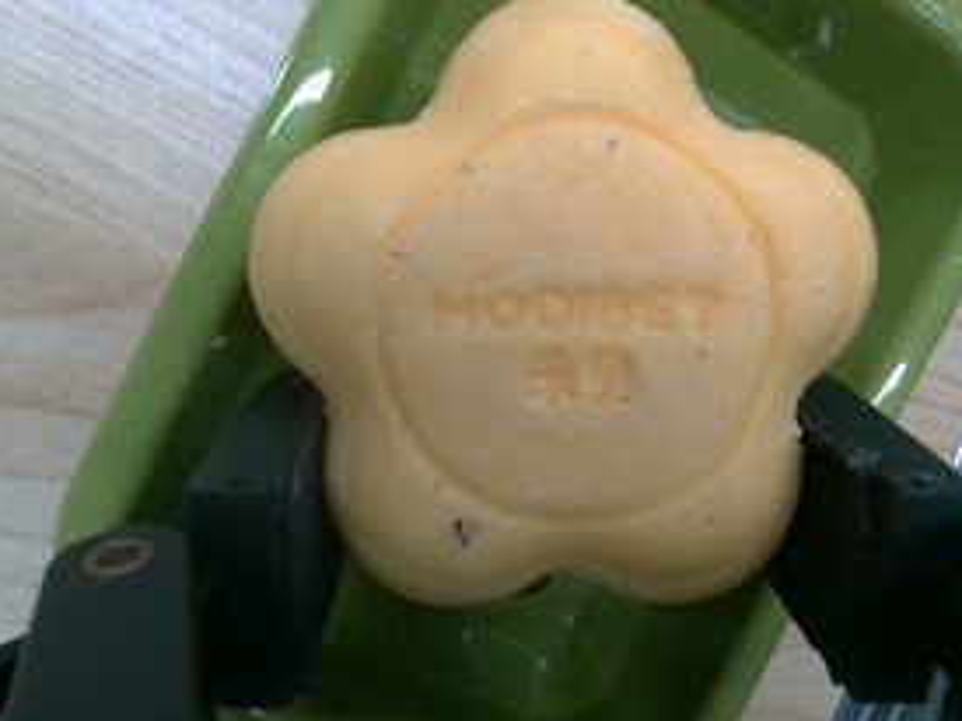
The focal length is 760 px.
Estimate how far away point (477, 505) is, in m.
0.074
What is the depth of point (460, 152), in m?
0.067
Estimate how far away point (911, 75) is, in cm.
11.0
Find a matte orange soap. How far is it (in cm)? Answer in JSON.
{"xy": [561, 264], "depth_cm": 6.8}
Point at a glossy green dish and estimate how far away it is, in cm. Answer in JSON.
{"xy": [550, 698], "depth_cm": 12.5}
